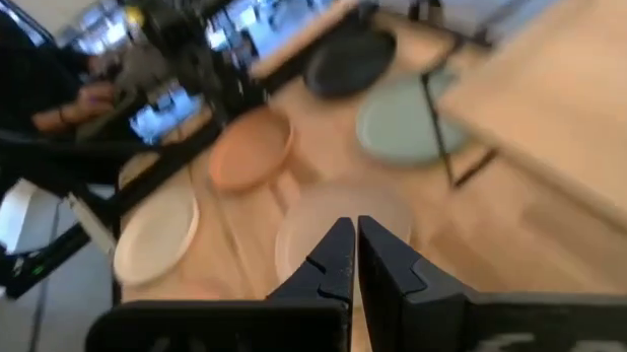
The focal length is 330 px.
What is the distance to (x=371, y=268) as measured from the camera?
3.13 inches

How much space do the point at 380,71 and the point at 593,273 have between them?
0.426 metres

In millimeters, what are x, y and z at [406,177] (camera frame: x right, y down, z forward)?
(128, 1, 449)

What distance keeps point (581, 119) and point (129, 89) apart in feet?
3.481

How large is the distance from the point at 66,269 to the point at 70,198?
222.5 cm

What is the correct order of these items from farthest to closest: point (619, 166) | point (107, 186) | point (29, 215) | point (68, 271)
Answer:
point (29, 215) > point (68, 271) > point (107, 186) > point (619, 166)

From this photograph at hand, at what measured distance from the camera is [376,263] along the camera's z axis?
0.075m

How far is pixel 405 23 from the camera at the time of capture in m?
0.652

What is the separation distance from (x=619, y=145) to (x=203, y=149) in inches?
26.65

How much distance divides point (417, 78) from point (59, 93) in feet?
3.777

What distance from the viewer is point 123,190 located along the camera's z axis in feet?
2.456

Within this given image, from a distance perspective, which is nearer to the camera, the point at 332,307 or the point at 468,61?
the point at 332,307

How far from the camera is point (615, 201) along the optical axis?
0.191 meters

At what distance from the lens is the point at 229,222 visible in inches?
22.00

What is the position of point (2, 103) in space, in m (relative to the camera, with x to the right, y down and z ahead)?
(-0.899, -0.208, 0.964)

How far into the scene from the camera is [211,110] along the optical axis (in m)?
0.734

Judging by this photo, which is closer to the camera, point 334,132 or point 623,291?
point 623,291

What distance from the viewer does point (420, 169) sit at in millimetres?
444

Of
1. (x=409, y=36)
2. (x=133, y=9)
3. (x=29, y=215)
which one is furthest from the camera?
(x=29, y=215)

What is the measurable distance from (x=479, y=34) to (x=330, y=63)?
0.283 meters

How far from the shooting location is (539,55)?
277mm

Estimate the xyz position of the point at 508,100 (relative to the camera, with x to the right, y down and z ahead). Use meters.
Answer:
(0.162, -0.062, 0.266)
